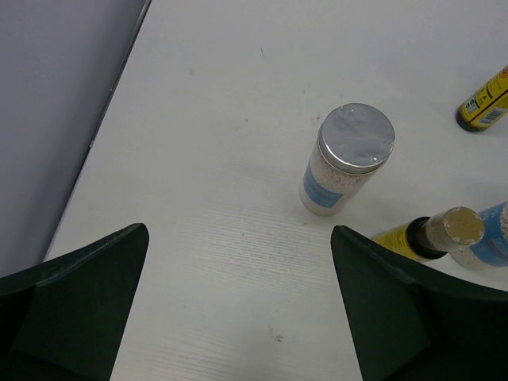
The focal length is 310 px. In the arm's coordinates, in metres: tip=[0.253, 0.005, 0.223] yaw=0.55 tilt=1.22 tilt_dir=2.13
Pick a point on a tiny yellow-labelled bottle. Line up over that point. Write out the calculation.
Tiny yellow-labelled bottle: pixel (486, 106)
Going straight down, the gripper lands at: (250, 273)
Offset right in the image ≈ 0.273 m
Offset up in the image ≈ 0.182 m
Image right, in the arm's axes = (cos(yaw), sin(yaw)) = (cos(0.55), sin(0.55)) = (0.853, 0.523)
Image up, in the arm's axes = (-sin(yaw), cos(yaw)) = (-0.523, 0.853)
Move = offset right × image right + offset up × image up = 0.273 × (0.853, 0.523) + 0.182 × (-0.523, 0.853) = (0.138, 0.298) m
Target = tip + move = (0.253, 0.005) + (0.138, 0.298) = (0.391, 0.303) m
Distance to move = √(0.138² + 0.298²) = 0.328 m
Lined up before the move (within 0.02 m)? 0.328 ≥ 0.02, so no
